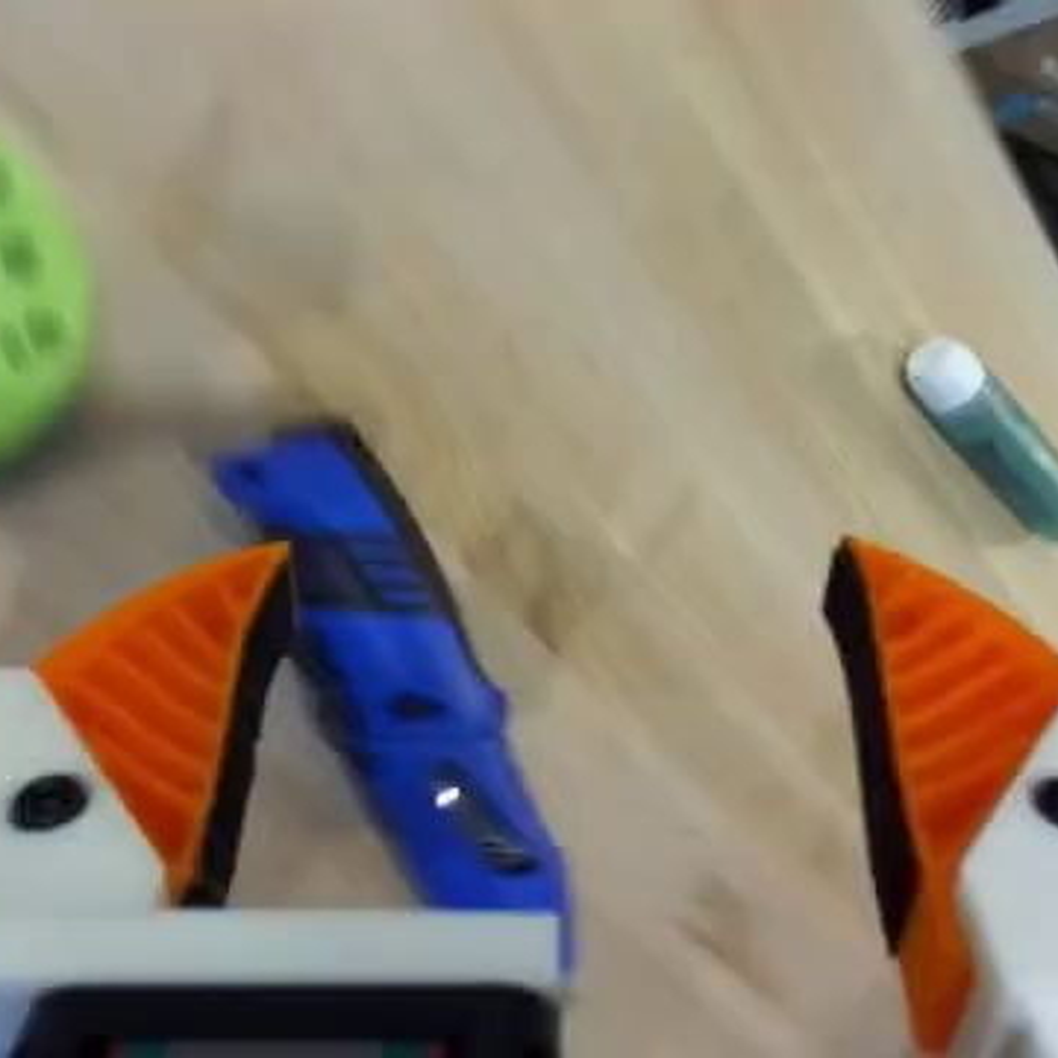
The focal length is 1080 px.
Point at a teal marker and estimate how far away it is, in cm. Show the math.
Location: (1000, 442)
Edges: (972, 469), (1030, 416)
Size in the image = sqrt((1030 - 972)^2 + (469 - 416)^2) = 79 px
Actual size: about 3.4 cm
Distance = focal length * actual size / size in the image = 1080 * 3.4 / 79 = 46.5 cm
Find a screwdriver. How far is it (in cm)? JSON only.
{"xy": [392, 692], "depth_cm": 32.3}
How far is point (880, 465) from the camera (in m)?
0.47
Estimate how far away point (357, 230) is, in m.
0.34
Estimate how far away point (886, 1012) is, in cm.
50.1
